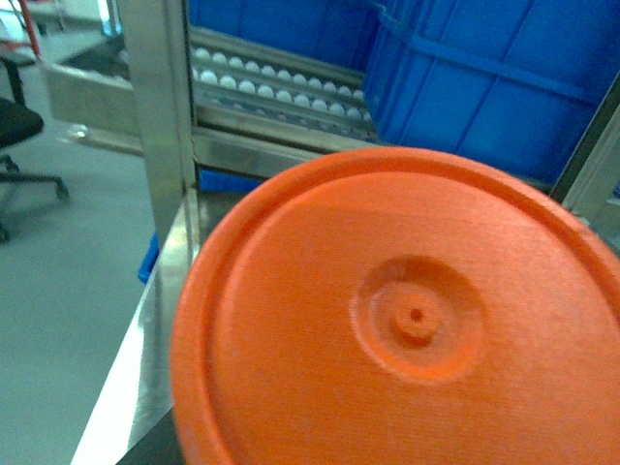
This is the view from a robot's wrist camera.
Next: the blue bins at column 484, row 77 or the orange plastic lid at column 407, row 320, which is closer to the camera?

the orange plastic lid

